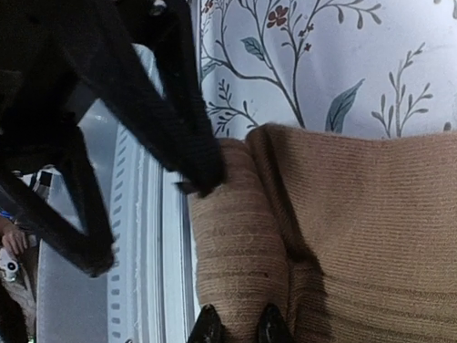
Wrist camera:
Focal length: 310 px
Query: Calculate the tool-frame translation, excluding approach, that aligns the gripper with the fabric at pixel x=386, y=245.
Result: 4.2 cm to the right, then 2.9 cm up.
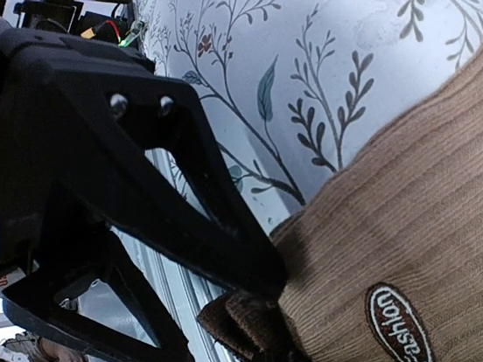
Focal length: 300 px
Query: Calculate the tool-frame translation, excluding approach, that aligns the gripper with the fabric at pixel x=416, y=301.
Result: 3.2 cm to the right, then 4.0 cm up.
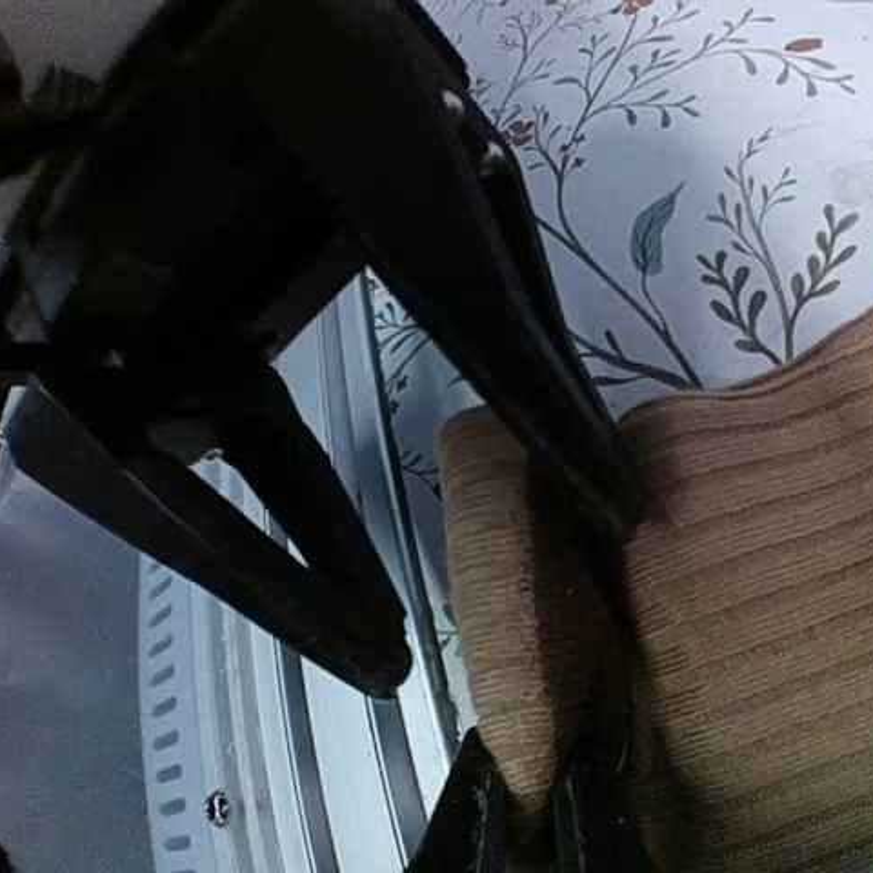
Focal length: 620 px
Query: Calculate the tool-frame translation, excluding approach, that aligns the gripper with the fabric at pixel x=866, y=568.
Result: 5.0 cm to the right, then 3.4 cm up.
